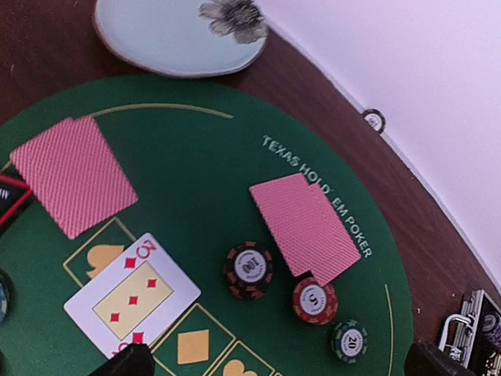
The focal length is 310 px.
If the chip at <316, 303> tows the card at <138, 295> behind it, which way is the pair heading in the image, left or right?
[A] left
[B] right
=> B
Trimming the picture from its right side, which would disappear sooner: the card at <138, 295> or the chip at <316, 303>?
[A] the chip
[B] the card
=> A
